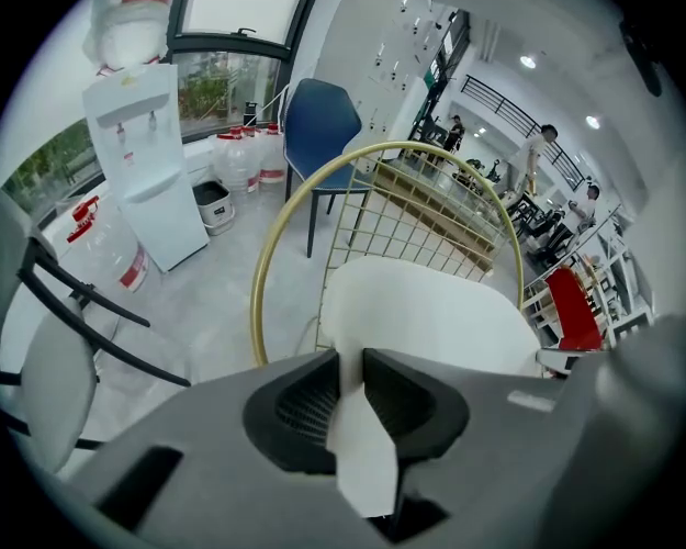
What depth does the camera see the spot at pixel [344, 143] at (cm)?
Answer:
~82.3 centimeters.
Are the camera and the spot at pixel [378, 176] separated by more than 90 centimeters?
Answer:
Yes.
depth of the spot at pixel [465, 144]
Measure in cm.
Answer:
~342.1 centimeters.
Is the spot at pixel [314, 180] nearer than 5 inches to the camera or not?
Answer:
No.
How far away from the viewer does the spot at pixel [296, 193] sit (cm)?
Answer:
~17.0 centimeters.
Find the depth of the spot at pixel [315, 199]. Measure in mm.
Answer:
~667 millimeters.
